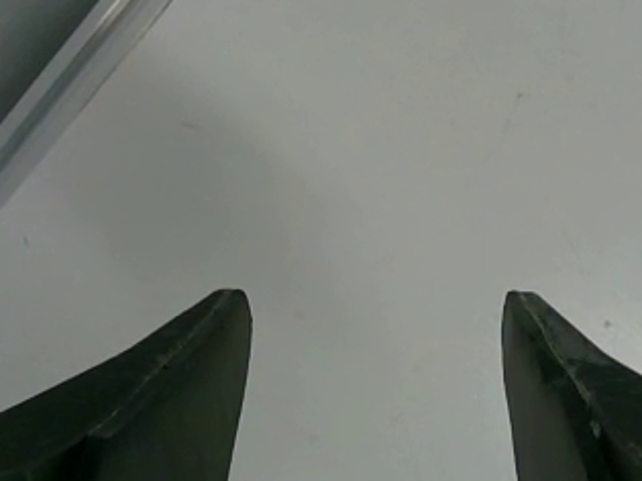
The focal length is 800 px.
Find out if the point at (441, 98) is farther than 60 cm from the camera no
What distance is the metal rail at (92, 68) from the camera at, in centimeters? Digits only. 44.8
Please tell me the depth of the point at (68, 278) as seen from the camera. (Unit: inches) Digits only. 17.1
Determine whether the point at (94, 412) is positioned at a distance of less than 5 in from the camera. yes
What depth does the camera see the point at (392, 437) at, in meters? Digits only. 0.401
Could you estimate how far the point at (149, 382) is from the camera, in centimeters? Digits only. 10.1
